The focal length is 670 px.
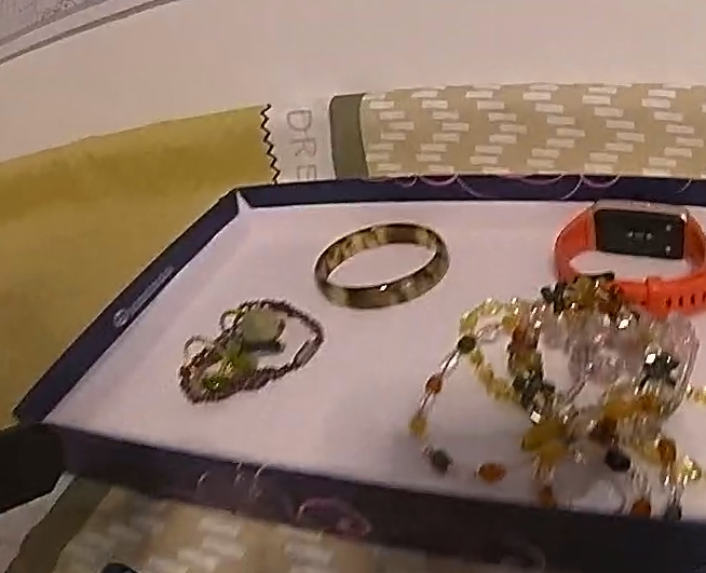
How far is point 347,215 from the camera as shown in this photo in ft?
1.13

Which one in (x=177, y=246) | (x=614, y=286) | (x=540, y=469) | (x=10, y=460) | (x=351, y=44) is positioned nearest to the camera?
(x=10, y=460)

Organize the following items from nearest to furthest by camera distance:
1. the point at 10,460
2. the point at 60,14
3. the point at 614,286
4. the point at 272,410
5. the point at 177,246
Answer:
the point at 10,460 → the point at 614,286 → the point at 272,410 → the point at 177,246 → the point at 60,14

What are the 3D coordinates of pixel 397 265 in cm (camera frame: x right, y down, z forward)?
(2.1, -1.0, 31.1)

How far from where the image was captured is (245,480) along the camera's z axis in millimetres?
189

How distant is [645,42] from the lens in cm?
34.3

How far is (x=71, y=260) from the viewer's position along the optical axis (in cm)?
43.2

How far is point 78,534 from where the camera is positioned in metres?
0.22

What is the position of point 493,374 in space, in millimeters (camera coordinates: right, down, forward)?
(50, 31, 231)

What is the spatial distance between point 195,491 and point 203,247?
16.7 centimetres

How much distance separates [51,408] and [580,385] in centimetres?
20.4

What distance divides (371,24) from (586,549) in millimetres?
350

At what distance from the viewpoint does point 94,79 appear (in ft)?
1.68

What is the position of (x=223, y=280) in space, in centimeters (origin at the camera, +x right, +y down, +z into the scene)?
(-6.7, -0.4, 34.2)

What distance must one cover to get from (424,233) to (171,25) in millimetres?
281

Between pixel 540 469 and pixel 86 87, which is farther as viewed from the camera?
pixel 86 87

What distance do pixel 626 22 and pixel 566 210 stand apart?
5.53 inches

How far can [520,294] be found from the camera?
0.27 metres

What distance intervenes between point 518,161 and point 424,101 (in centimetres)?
6.8

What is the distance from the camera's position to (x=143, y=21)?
18.29 inches

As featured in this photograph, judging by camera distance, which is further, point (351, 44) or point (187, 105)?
point (187, 105)

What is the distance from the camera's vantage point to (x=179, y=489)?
0.21 m

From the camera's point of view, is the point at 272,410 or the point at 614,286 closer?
the point at 614,286
